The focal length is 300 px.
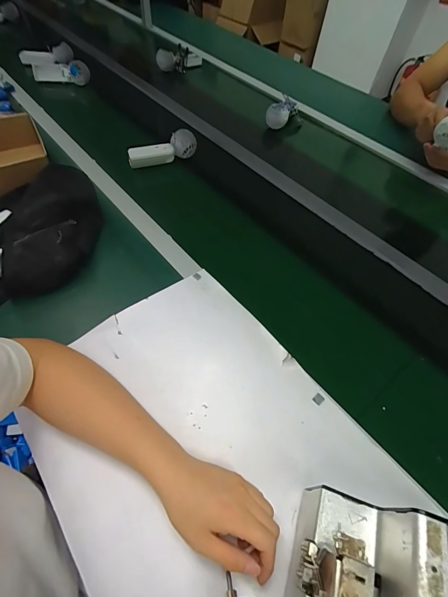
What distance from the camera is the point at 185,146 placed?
753mm

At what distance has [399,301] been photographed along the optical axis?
24.31 inches

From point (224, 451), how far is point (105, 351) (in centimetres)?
22.6

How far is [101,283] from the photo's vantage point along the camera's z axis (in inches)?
21.61

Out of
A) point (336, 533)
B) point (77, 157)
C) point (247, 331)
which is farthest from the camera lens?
point (77, 157)

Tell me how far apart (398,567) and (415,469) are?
7.19 inches

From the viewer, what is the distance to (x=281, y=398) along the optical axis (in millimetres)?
425

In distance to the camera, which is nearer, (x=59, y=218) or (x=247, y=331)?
(x=247, y=331)

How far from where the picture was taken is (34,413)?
1.240 ft

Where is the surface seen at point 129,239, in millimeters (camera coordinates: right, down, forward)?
(-184, -114, 587)

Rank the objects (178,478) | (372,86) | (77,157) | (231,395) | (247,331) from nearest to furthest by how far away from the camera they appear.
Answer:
(178,478)
(231,395)
(247,331)
(77,157)
(372,86)

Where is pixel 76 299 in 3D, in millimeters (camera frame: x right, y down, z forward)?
(-263, 1, 541)

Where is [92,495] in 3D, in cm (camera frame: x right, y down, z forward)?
(-15.8, 23.7, 36.3)

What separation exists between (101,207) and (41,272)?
0.183 meters

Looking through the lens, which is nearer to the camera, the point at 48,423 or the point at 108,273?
the point at 48,423

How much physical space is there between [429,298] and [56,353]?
2.118 ft

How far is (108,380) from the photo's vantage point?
0.393m

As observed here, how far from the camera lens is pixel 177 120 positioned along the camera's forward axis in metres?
1.074

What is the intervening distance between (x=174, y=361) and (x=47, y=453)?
19.0 cm

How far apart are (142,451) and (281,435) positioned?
0.176 meters

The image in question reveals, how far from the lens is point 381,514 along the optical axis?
287mm

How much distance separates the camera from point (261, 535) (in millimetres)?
299

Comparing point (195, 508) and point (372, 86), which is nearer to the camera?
point (195, 508)
